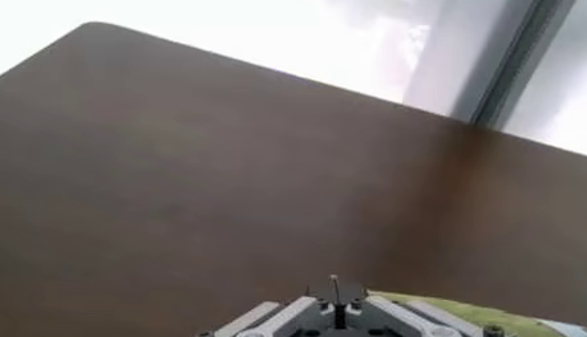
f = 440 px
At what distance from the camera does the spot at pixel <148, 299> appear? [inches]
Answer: It's about 11.0 inches away.
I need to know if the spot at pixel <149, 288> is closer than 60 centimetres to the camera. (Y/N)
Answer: Y
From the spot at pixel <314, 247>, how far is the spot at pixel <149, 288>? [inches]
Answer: ~5.0 inches
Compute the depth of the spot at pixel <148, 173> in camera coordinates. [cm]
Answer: I'd estimate 37.3 centimetres.
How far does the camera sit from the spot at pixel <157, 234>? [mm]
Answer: Close to 323 millimetres.
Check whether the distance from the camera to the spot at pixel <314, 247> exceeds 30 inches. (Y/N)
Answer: N
